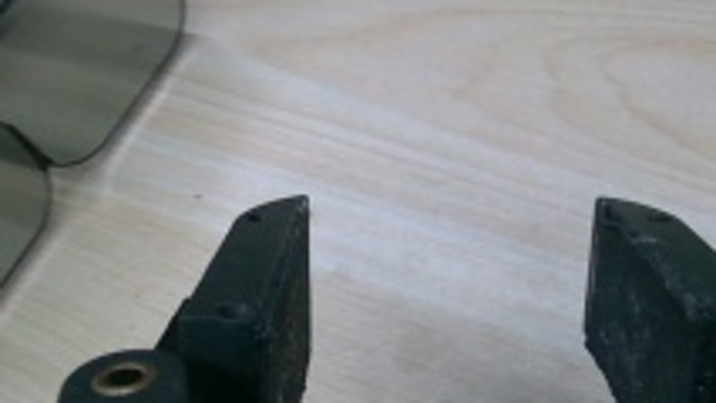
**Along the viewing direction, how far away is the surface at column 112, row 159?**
Approximately 18.3 cm.

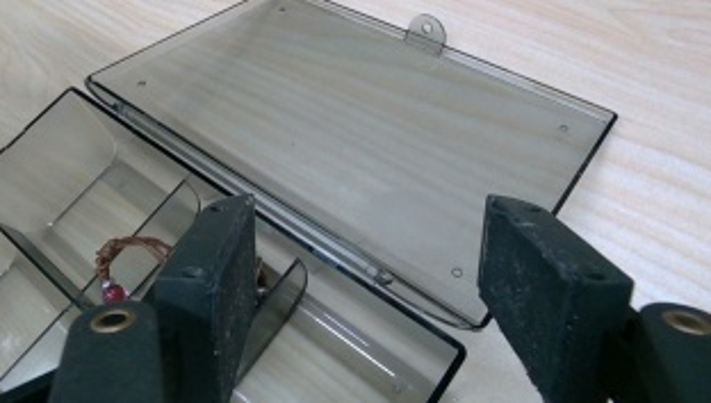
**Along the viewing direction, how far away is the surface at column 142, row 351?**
Approximately 5.9 cm.

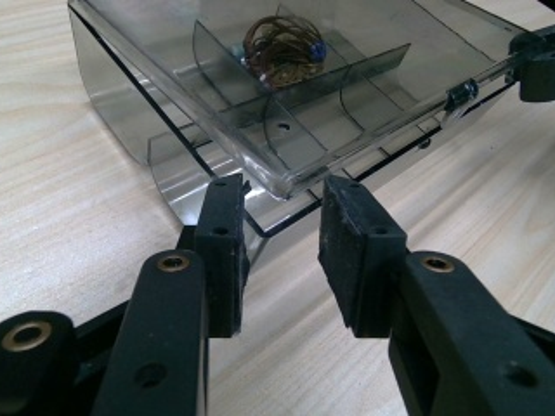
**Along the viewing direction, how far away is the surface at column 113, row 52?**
Approximately 12.4 cm.

